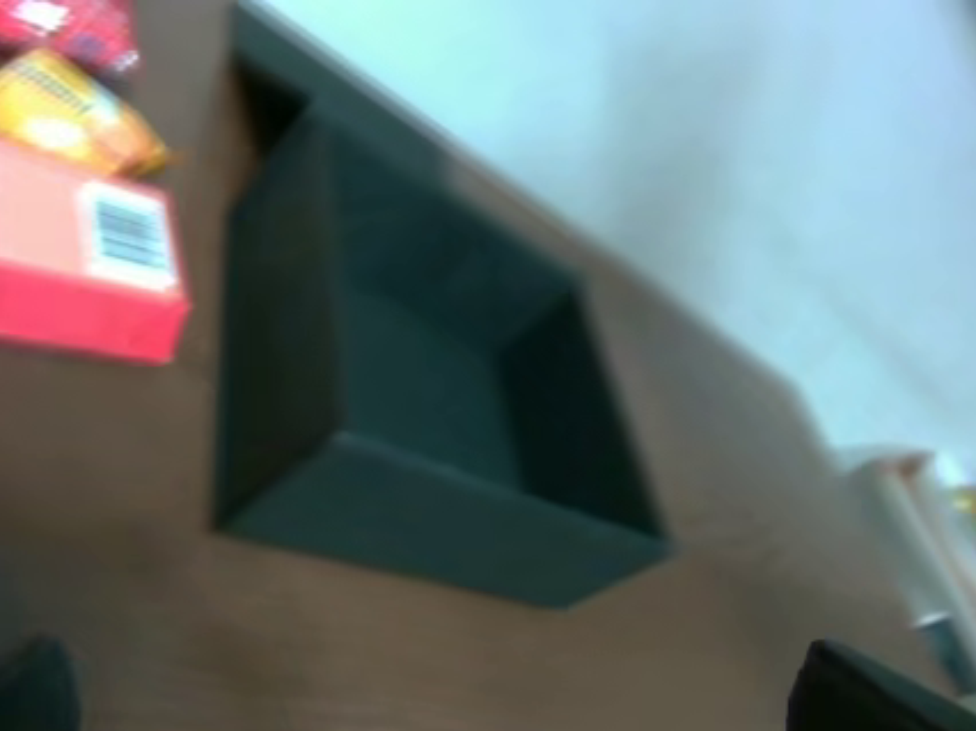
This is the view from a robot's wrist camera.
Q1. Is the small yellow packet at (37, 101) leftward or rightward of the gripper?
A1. left

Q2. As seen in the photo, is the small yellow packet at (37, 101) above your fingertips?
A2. yes

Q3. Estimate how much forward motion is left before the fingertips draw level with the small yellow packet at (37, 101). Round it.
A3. 24 cm

